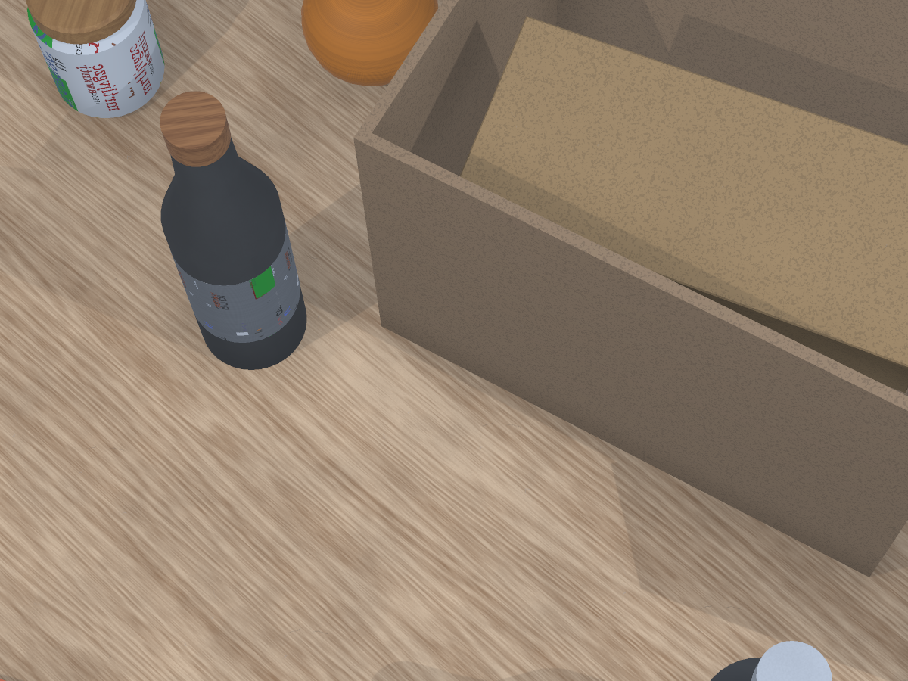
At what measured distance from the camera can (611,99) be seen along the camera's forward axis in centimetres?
88.6

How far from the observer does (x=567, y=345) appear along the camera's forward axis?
37.29 inches

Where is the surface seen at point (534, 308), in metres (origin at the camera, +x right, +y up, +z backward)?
(0.039, 0.016, -0.928)

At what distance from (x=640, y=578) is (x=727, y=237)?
0.747ft

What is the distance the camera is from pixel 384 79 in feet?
3.585

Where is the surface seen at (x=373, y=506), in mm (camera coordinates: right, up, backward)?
(-44, -90, -1028)

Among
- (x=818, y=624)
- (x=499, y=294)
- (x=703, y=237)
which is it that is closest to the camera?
(x=703, y=237)

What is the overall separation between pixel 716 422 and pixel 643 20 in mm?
239

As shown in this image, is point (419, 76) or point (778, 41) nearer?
point (419, 76)

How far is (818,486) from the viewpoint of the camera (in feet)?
3.064

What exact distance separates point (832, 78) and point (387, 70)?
0.255 metres

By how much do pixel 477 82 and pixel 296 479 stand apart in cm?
23.6

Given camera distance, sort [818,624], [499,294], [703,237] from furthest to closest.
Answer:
[818,624], [499,294], [703,237]

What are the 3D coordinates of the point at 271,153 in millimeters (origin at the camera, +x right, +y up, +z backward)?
(-107, 110, -1112)

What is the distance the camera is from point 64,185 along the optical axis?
110.7 cm

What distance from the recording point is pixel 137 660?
99.8 centimetres

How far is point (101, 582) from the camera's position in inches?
39.95

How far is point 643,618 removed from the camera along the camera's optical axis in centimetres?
100.1

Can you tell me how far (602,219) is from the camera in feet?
2.875

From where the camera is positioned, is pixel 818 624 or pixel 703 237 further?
pixel 818 624

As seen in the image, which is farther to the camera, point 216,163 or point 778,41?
point 778,41

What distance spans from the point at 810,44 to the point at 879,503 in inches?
9.38

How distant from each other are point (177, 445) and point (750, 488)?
0.312 metres
